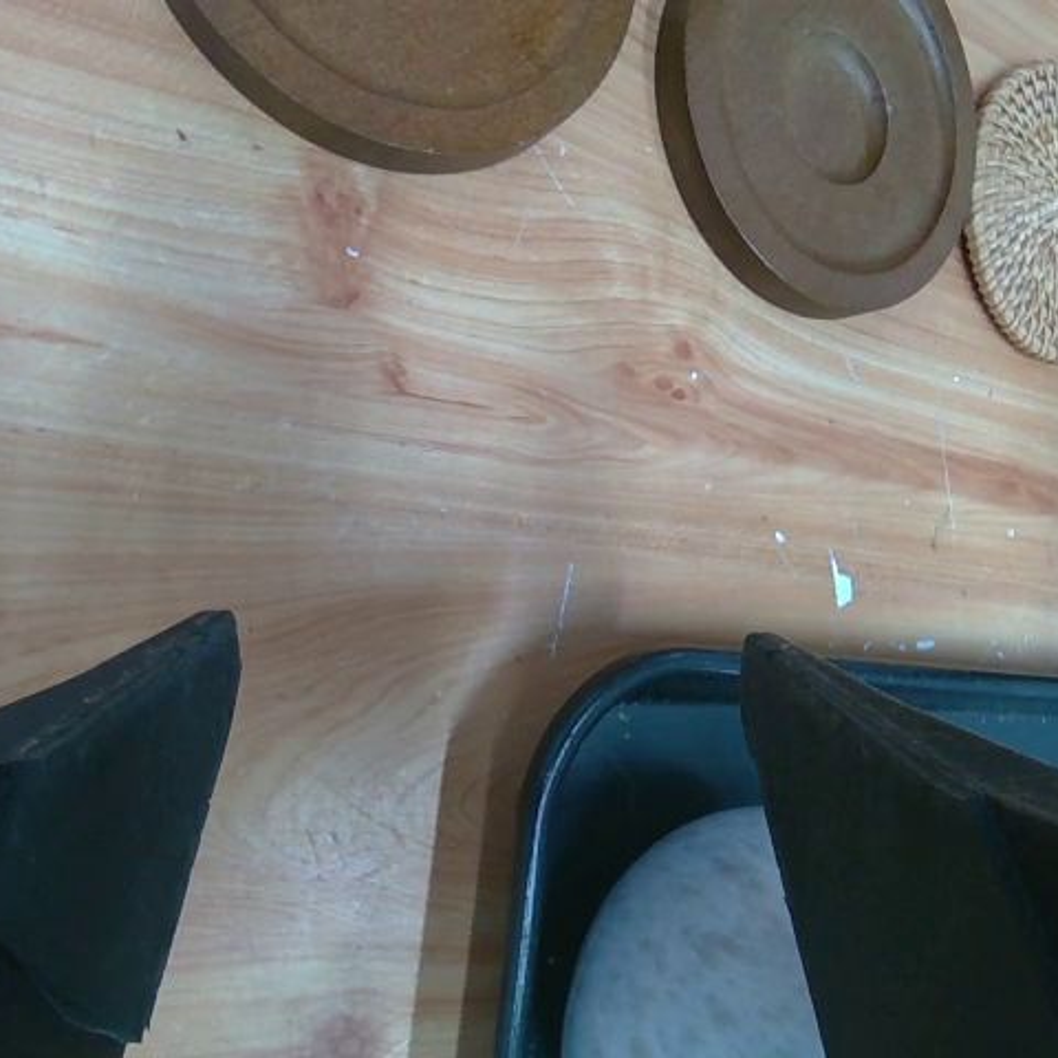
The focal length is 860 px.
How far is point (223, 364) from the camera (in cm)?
16.7
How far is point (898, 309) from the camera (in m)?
0.254
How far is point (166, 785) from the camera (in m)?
0.118
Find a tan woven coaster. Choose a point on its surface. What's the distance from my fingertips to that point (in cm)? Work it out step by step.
Where the fingertips would meet: at (485, 644), depth ≈ 14.9 cm
Tan woven coaster: at (1056, 225), depth ≈ 27.7 cm
Forward = object depth - fingertip depth = 27.7 - 14.9 = 12.8 cm
Right of the fingertips ≈ 18.6 cm
Down from the fingertips ≈ -12.0 cm
Distance = sqrt(forward^2 + right^2 + down^2) = sqrt(12.8^2 + 18.6^2 + (-12.0)^2) = 25.6 cm
